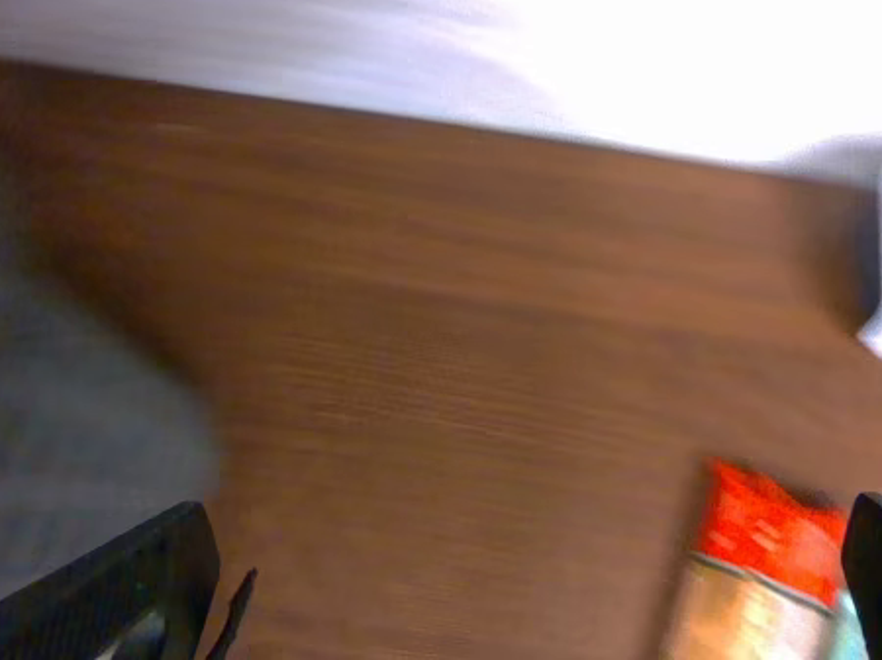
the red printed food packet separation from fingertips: 35.6 centimetres
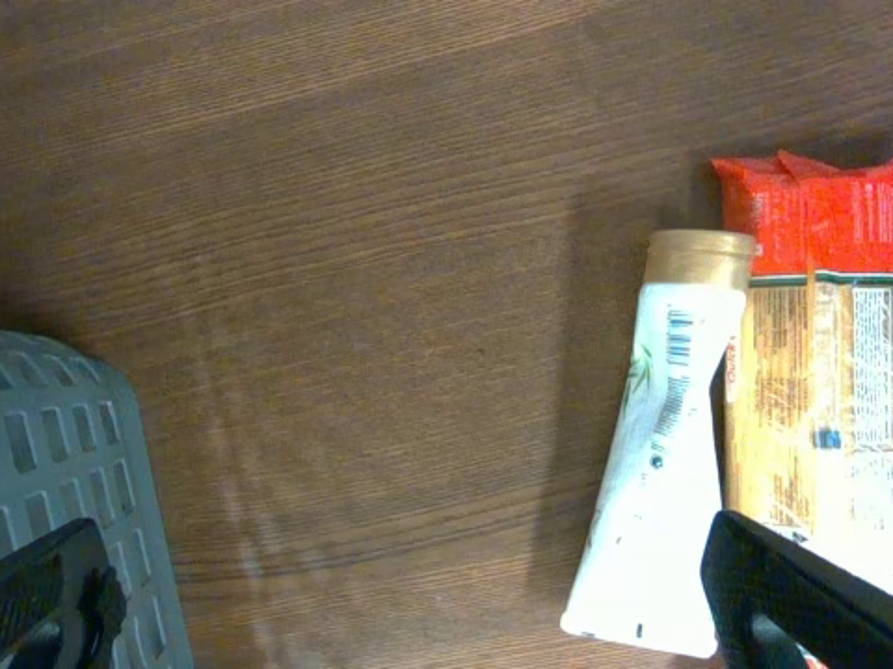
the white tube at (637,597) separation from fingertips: 26.3 centimetres
